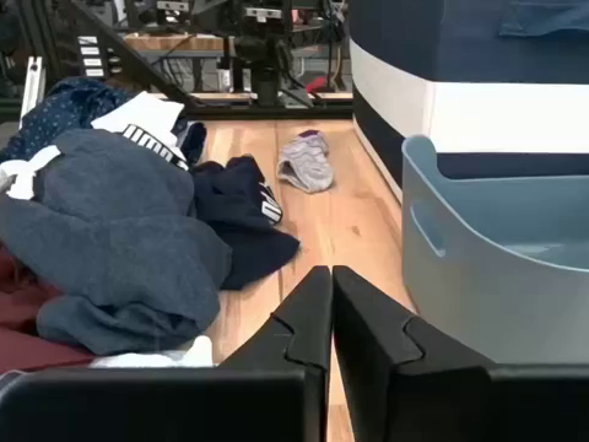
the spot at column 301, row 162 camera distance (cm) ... 52.7
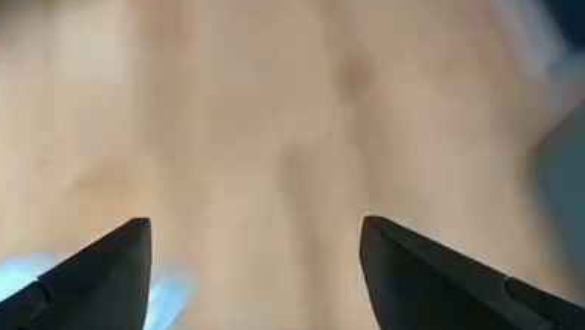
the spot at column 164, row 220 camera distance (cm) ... 27.4
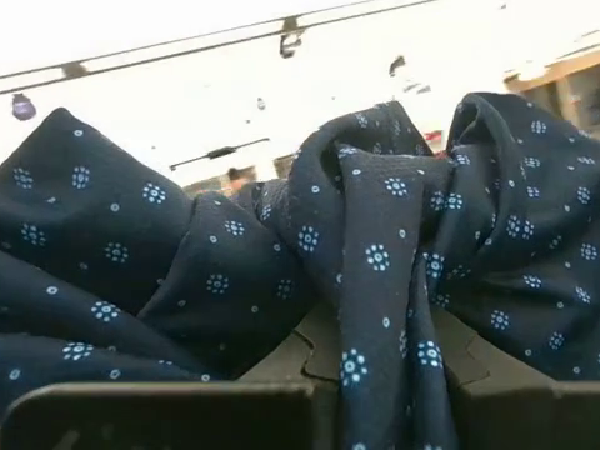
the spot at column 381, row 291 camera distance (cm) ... 8.6
